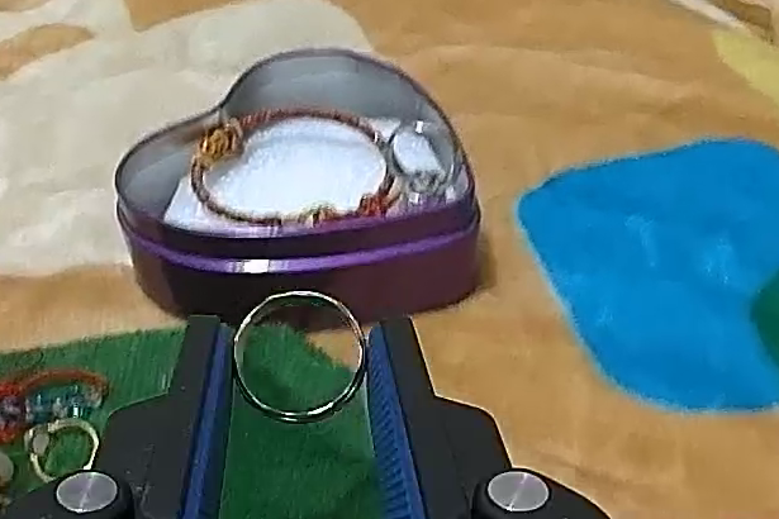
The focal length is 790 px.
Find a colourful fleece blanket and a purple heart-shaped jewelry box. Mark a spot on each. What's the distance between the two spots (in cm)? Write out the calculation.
Colourful fleece blanket: at (737, 305), depth ≈ 18.2 cm
Purple heart-shaped jewelry box: at (413, 260), depth ≈ 19.3 cm
Difference across the image ≈ 9.1 cm
Depth difference = 19.3 - 18.2 = 1.1 cm
Straight-line distance = sqrt(difference across the image^2 + depth difference^2) = sqrt(9.1^2 + 1.1^2) = 9.2 cm
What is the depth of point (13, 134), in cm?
29.7
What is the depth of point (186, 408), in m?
0.09
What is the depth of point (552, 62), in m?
0.27
